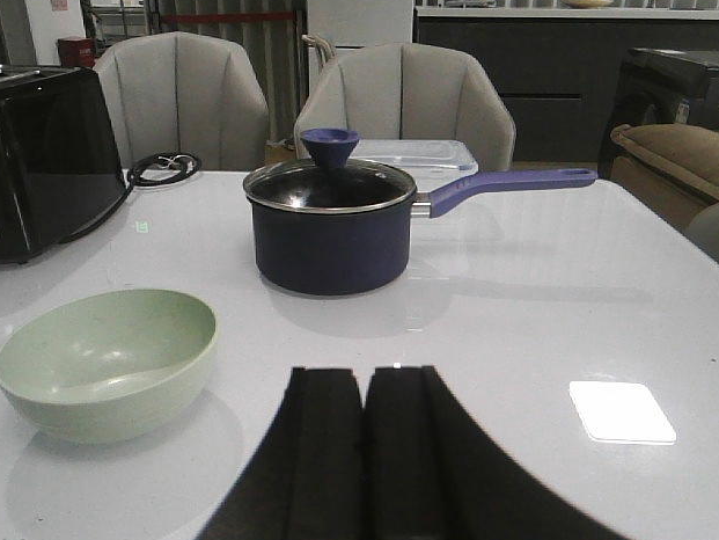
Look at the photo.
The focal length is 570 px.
Seen from the camera, the surface at (594, 232) lies at a depth of 696 millimetres.
The surface at (212, 278) appears at a camera distance of 574 millimetres.
From the lens, the surface at (426, 300) is about 536 millimetres away.
The surface at (347, 294) sits 543 millimetres from the camera.
The camera is separated from the surface at (190, 197) by 790 millimetres.
Taking depth into account, the surface at (144, 73) and the surface at (594, 232) are 1230 millimetres apart.
